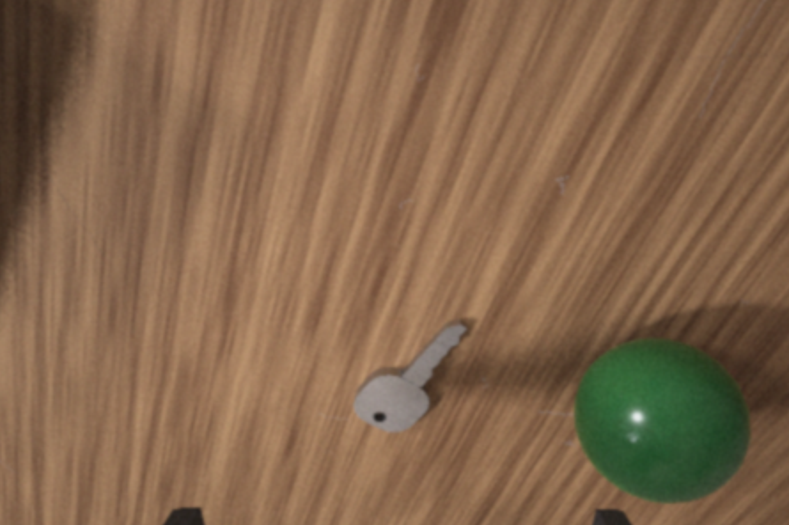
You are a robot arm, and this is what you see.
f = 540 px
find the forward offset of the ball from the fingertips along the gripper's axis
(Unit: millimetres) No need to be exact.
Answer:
11
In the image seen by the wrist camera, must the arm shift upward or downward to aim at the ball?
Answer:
up
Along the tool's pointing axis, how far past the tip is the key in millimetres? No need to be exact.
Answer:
41
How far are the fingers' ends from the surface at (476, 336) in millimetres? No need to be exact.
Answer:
52
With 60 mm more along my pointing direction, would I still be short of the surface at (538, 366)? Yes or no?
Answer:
no
